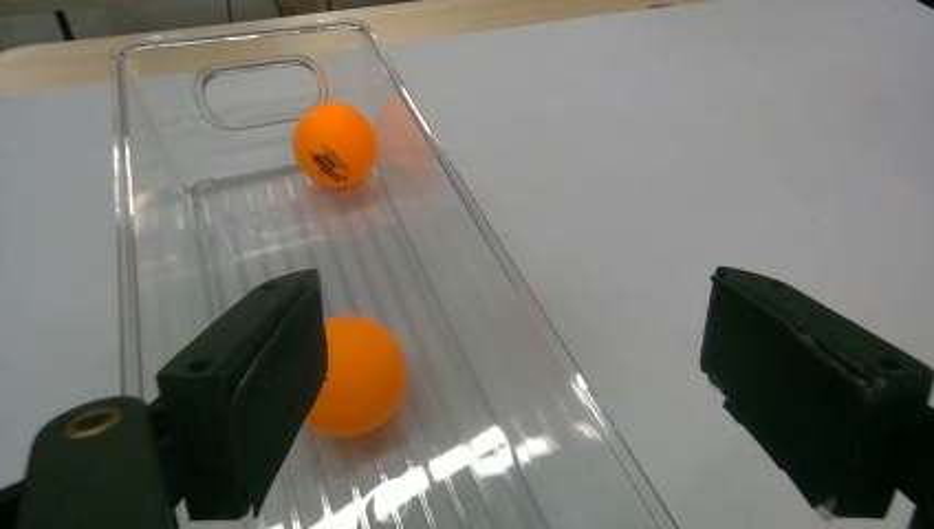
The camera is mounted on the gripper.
(1) In this photo, with respect to the orange ball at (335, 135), does the tray at (496, 452) appear left or right?
Solution: Right
(2) Based on the photo, is the orange ball too wide to grip with fingers that open to 9 cm? Return a boolean.
Solution: False
(3) In the displayed image, does the tray at (496, 452) lie down or up relative to the orange ball?
Solution: Down
